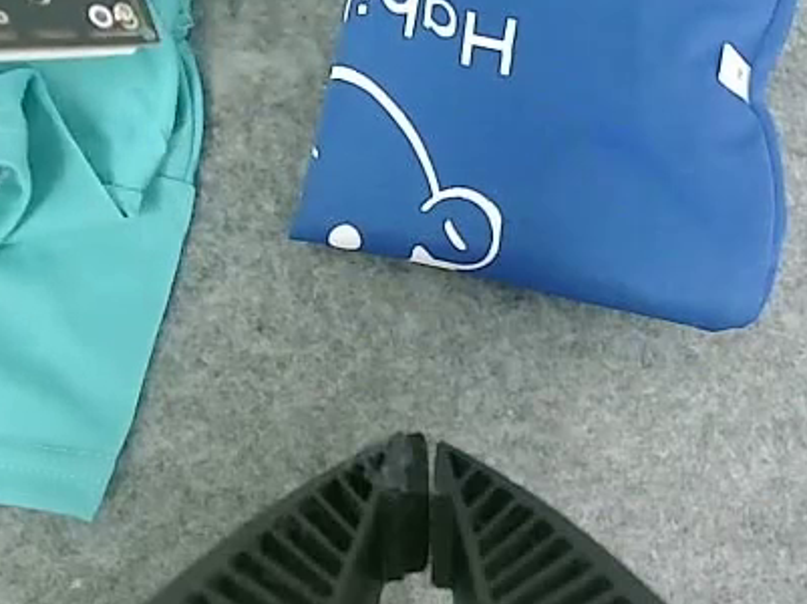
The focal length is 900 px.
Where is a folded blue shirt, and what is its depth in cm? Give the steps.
Position in the image: (568, 93)
Edge pixels: (345, 9), (766, 99)
Apparent size = √((766 − 345)² + (99 − 9)²) = 431 px
True size ≈ 14.3 cm
Depth = focal length × true size / apparent size = 900 × 14.3 / 431 = 29.9 cm
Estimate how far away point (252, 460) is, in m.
0.272
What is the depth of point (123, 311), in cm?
26.6
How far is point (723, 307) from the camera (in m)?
0.296
